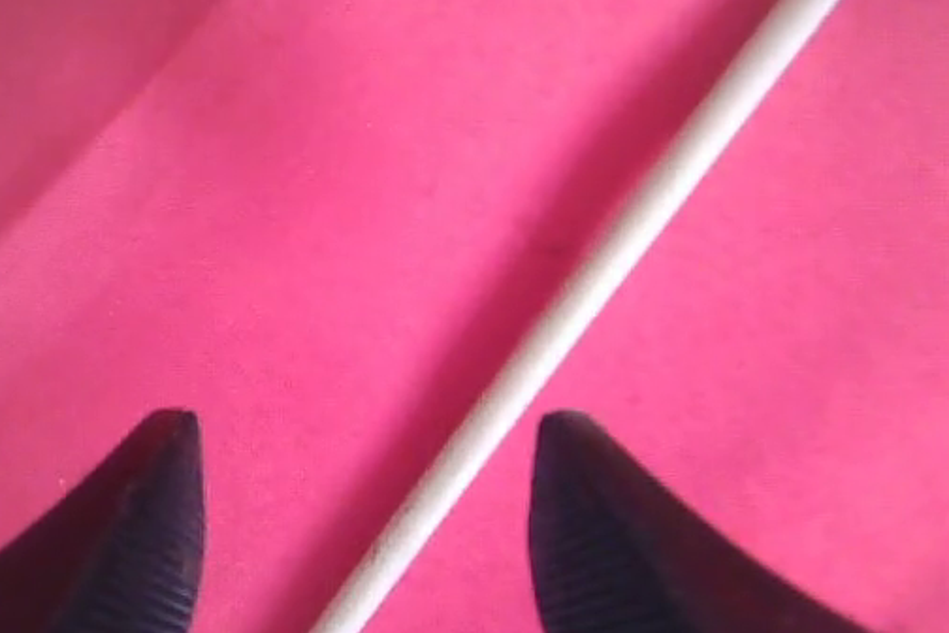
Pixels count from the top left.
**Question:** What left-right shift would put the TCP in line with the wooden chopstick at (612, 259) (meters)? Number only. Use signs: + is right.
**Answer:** 0.041

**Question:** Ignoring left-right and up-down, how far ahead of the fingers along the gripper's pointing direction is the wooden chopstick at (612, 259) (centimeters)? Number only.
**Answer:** 4.3

